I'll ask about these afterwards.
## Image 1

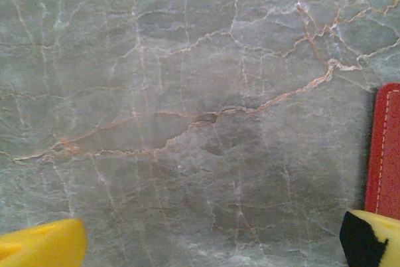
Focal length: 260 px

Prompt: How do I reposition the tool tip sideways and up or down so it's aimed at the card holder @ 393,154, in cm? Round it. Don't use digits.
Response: right seven centimetres / up two centimetres

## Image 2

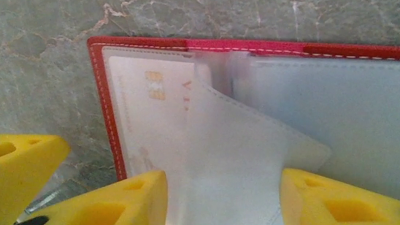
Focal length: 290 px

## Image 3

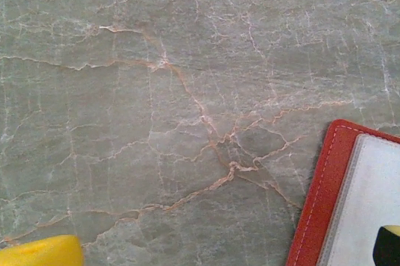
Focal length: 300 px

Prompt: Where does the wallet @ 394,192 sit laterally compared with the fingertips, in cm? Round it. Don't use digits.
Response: right eight centimetres

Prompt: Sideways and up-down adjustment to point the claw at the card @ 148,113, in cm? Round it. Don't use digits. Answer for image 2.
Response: left three centimetres / up zero centimetres

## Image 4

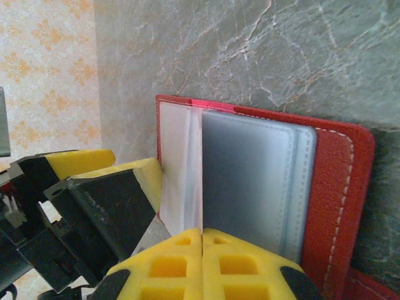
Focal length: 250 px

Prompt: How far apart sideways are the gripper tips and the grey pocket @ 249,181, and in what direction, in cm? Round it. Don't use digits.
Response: right two centimetres

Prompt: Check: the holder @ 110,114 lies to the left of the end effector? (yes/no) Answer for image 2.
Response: yes

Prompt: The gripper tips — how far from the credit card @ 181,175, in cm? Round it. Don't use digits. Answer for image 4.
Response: seven centimetres

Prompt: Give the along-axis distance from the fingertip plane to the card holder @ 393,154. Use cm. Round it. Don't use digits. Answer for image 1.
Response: two centimetres

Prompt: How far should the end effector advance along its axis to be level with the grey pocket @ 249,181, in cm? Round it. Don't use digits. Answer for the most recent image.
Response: one centimetre

